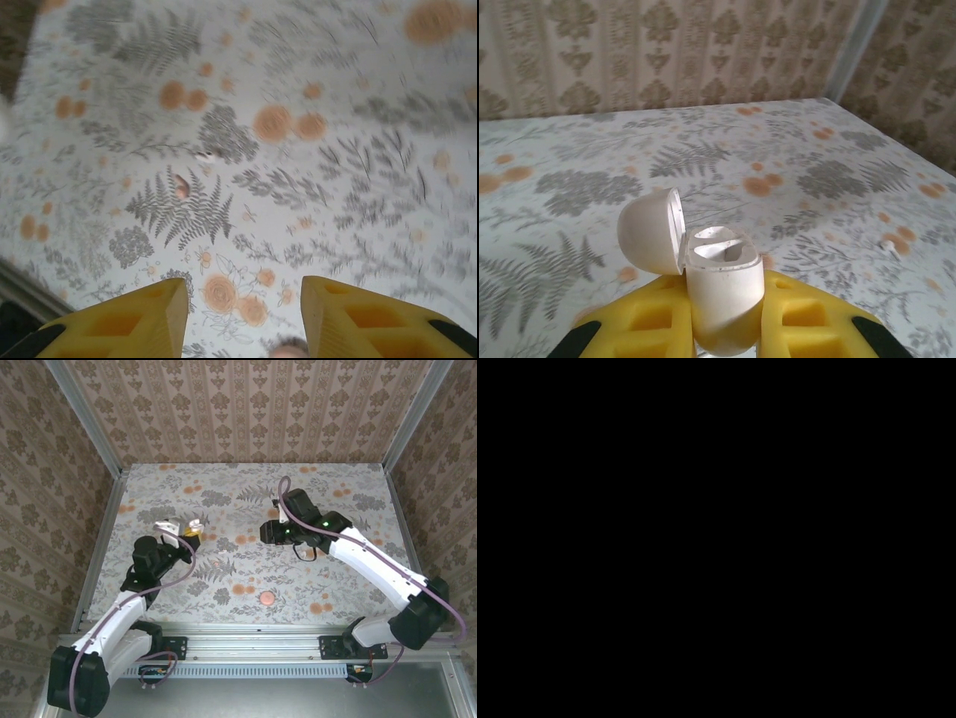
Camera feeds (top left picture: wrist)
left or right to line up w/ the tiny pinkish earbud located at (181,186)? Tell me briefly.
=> Looks like left.
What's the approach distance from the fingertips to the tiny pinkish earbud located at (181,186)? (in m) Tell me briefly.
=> Looks like 0.250 meters.
